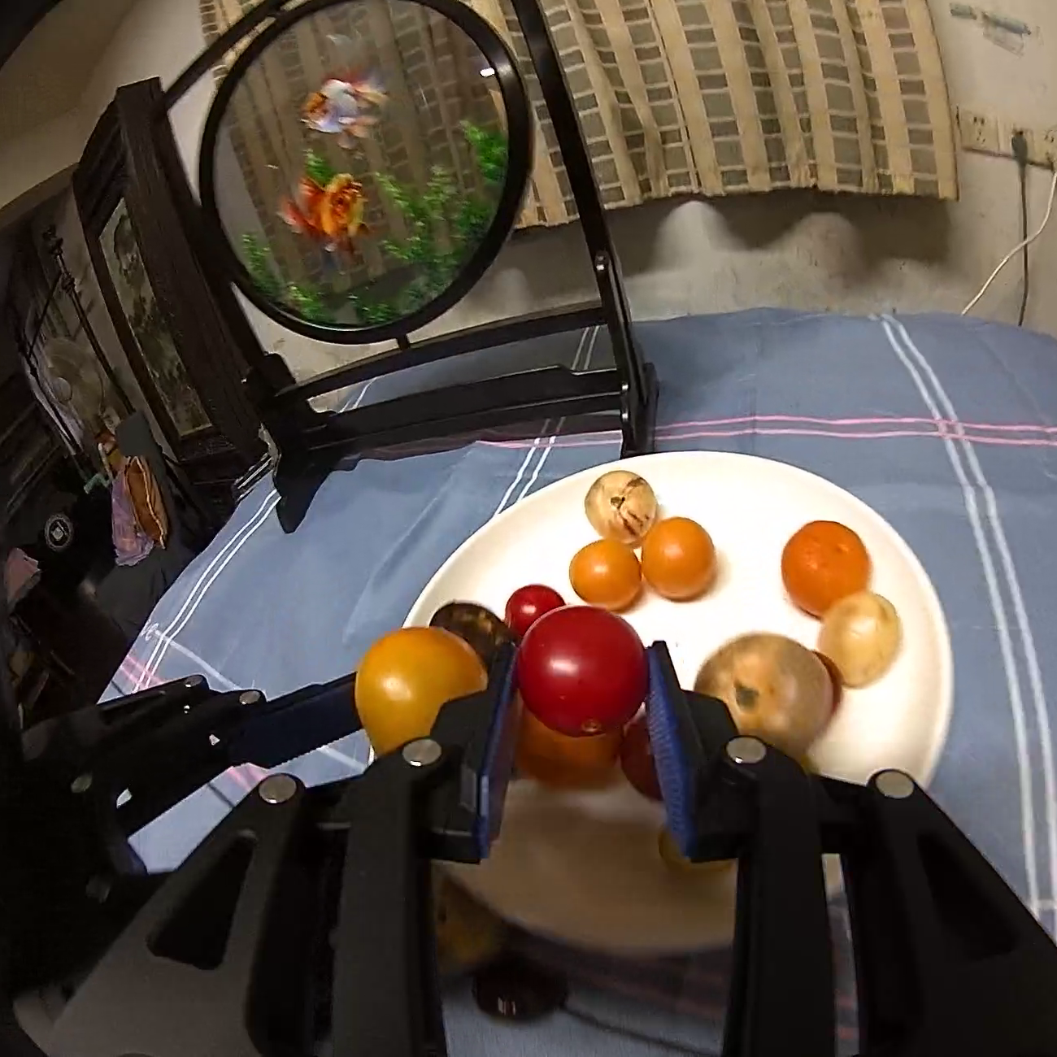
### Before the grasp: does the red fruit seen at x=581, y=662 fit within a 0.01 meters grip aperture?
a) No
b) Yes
a)

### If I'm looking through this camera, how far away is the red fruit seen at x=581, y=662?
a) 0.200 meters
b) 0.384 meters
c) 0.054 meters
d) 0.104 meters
d)

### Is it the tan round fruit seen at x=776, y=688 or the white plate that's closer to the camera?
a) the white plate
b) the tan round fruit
b)

